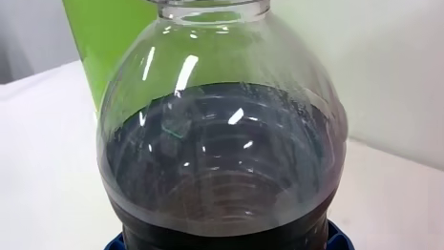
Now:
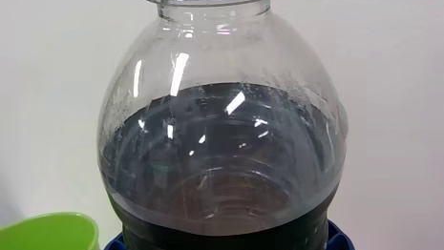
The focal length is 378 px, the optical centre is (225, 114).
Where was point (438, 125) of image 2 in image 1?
out of view
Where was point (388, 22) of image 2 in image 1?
out of view
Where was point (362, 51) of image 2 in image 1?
out of view
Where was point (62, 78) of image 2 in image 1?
out of view
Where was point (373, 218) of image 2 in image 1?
out of view
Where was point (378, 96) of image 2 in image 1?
out of view
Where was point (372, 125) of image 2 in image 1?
out of view
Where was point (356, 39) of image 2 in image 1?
out of view
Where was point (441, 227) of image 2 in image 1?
out of view
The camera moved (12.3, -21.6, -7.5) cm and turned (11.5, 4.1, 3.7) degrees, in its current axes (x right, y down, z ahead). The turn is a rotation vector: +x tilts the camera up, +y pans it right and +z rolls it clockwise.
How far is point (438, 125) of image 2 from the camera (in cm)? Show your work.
In image 1: out of view, so can't triangulate
Depth by eye: about 24.9 cm
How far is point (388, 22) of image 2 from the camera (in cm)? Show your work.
In image 1: out of view, so can't triangulate
Depth by eye: about 24.8 cm
